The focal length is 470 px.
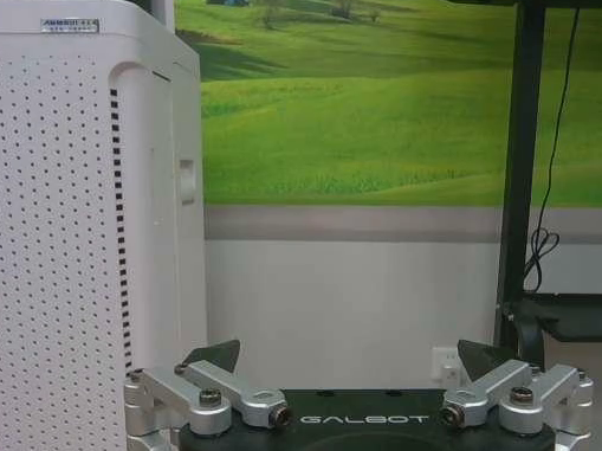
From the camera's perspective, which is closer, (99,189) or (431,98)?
(99,189)

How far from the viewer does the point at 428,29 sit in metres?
1.006

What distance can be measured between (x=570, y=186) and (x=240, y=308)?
0.813m

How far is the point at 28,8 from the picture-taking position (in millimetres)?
569

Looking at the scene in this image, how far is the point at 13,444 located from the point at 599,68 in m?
1.263

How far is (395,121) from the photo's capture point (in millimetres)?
1039

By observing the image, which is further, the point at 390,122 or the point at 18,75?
the point at 390,122

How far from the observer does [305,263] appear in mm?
1104

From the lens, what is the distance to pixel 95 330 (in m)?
0.616

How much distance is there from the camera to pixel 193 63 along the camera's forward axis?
0.799 metres

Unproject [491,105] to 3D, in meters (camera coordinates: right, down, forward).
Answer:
(0.418, -0.262, 1.012)

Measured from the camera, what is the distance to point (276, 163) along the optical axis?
108.1 cm

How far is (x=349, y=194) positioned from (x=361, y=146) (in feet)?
0.368

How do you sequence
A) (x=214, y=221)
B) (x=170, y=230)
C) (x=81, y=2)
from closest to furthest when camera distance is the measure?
(x=81, y=2), (x=170, y=230), (x=214, y=221)

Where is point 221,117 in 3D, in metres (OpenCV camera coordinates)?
(-0.179, -0.243, 1.080)

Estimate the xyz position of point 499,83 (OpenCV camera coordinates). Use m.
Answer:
(0.433, -0.309, 1.004)

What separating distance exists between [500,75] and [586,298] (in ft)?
1.705

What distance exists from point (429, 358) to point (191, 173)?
0.710 m

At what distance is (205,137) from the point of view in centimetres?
109.1

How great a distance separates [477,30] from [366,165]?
1.219ft

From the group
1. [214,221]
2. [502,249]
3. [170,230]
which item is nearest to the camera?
[170,230]

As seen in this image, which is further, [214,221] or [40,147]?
[214,221]

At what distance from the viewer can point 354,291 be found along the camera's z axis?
1.100 meters
